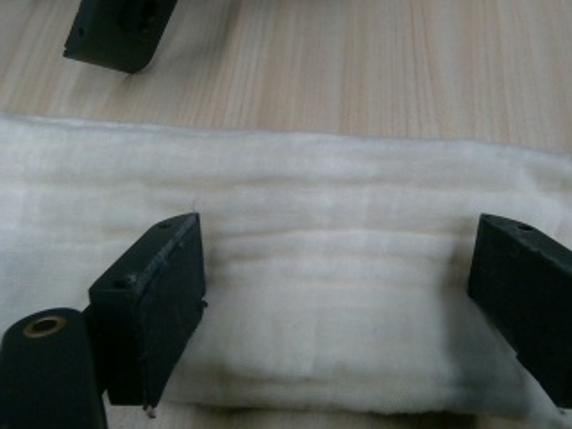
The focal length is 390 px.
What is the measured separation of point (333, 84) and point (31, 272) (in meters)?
0.113

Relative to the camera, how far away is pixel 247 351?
103 mm

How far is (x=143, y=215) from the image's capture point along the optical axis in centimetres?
11.8

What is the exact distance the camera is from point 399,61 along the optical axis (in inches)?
5.67

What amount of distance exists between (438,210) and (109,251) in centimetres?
9.5

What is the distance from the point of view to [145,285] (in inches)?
2.62

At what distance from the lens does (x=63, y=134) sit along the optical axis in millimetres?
134

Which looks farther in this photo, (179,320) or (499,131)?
(499,131)

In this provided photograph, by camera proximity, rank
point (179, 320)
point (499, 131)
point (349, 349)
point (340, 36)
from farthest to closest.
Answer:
point (340, 36)
point (499, 131)
point (349, 349)
point (179, 320)

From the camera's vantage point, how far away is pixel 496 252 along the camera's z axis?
8.2 cm

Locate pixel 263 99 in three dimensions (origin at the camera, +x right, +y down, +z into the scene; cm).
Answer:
(-0.8, -4.1, 13.8)

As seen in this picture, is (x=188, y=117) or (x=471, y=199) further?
(x=188, y=117)

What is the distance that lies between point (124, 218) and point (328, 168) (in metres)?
0.065

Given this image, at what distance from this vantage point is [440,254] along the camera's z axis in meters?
0.112

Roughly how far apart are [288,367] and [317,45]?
0.116m

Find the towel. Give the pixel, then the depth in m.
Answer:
(310, 269), 0.112 m

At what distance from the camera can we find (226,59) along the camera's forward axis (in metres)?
0.147

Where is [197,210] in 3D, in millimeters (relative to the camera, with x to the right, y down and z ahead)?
(-27, -1, 121)
